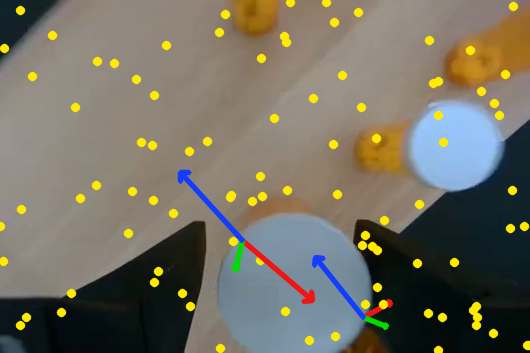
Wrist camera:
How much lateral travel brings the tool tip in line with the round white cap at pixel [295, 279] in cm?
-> Right by 0.3 cm
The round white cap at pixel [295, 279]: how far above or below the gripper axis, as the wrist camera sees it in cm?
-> Down by 0.4 cm
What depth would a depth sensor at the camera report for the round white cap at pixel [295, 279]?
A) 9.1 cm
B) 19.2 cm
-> A)
